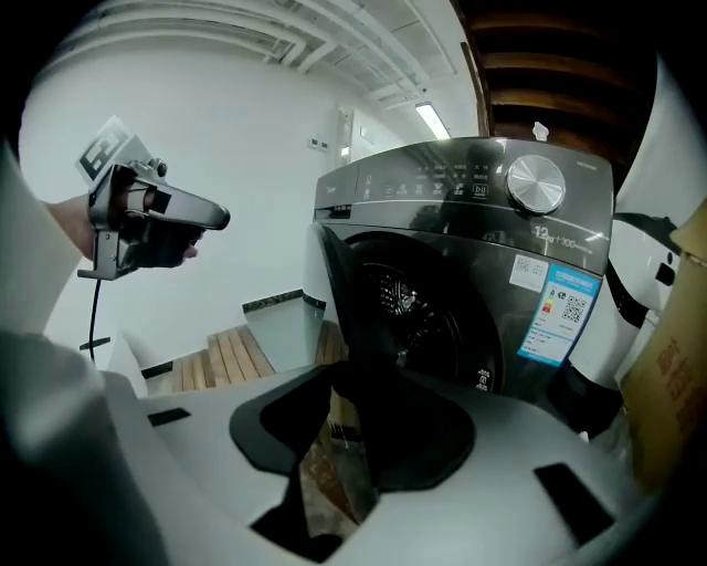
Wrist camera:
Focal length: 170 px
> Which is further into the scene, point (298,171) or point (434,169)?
point (298,171)
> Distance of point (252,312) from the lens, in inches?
around 53in
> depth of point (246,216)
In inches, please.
around 44in
